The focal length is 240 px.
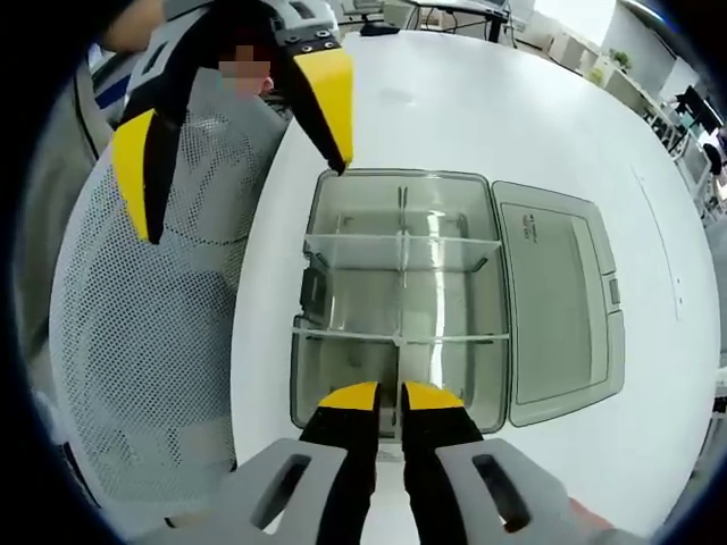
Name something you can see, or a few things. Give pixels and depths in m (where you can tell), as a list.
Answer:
- thin clear divider (398,337)
- clear plastic box (398,301)
- mesh chair (148,341)
- white worktop (545,102): 0.257 m

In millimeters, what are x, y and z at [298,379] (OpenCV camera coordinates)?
(-44, 54, 113)

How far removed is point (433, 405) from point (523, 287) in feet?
0.352

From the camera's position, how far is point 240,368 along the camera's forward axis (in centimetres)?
15.8

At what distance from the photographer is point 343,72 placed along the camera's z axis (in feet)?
0.188

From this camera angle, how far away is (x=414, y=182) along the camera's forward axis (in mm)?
156

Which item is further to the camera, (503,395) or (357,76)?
(357,76)

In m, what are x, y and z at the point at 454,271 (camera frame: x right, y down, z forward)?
(0.054, -0.003, 0.172)

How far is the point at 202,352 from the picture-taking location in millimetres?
161

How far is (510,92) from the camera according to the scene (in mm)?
259

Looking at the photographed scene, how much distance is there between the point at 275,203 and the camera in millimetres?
200

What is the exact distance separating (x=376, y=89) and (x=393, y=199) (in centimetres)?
21.4

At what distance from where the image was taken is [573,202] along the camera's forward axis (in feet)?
0.488

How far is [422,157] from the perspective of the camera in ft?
0.687

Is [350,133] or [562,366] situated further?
[562,366]

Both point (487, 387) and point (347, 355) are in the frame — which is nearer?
point (487, 387)

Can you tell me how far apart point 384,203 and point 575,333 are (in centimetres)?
18.6

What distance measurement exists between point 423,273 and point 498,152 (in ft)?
0.545
